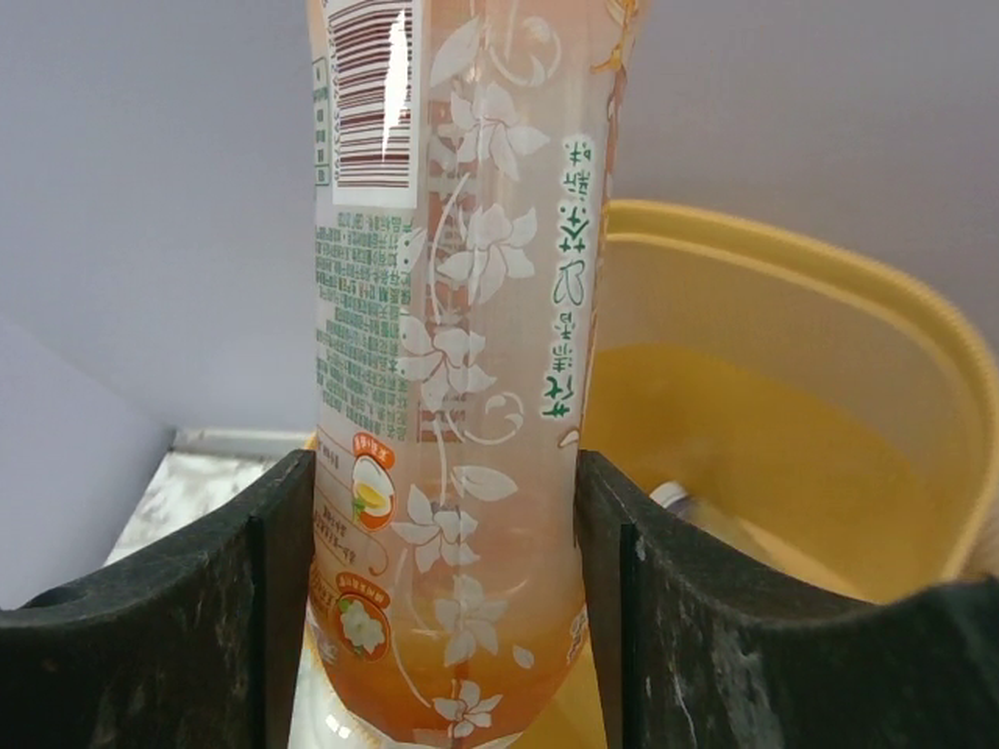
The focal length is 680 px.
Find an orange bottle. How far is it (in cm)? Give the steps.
Position in the image: (459, 392)
Edge pixels: (319, 373), (588, 374)
Size in the image = sqrt((588 - 319)**2 + (374 - 373)**2) = 269 px
Physical size ~ 4.8 cm
Depth = focal length * physical size / size in the image = 680 * 4.8 / 269 = 12.1 cm
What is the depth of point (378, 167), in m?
0.106
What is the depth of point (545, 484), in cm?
11.8
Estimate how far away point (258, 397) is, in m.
0.728
